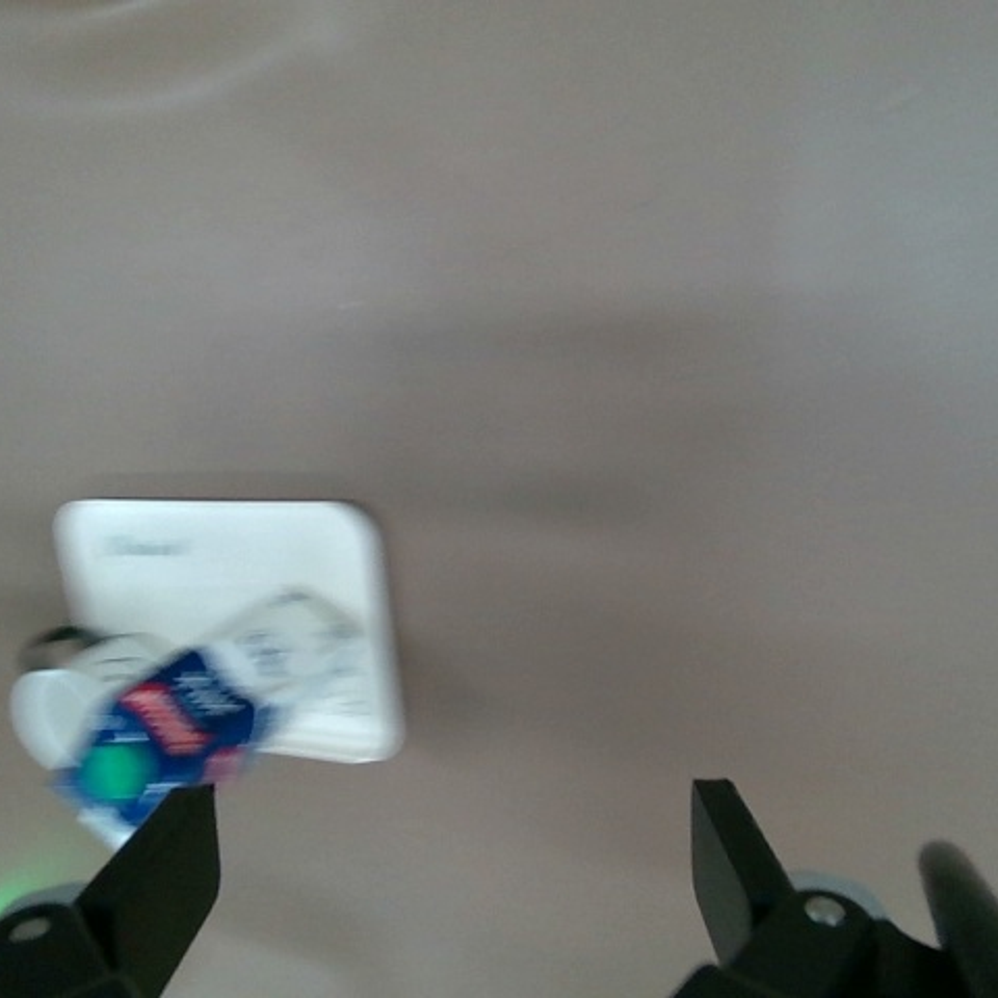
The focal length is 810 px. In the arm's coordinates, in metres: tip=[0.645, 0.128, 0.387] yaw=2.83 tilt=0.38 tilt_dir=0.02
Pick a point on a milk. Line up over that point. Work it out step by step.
Milk: pixel (159, 739)
Spot straight below the gripper: (700, 458)
Error right in the image ≈ -0.292 m
Error up in the image ≈ -0.156 m
Image right, in the arm's axes = (cos(yaw), sin(yaw)) = (cos(2.83), sin(2.83)) = (-0.952, 0.307)
Image up, in the arm's axes = (-sin(yaw), cos(yaw)) = (-0.307, -0.952)
Move = error right × image right + error up × image up = -0.292 × (-0.952, 0.307) + (-0.156) × (-0.307, -0.952) = (0.326, 0.059) m
Goal = tip + move = (0.645, 0.128) + (0.326, 0.059) = (0.971, 0.187) m
Length of the move = √(0.326² + 0.059²) = 0.331 m
Already lined up (within 0.02 m)? 0.331 ≥ 0.02, so no
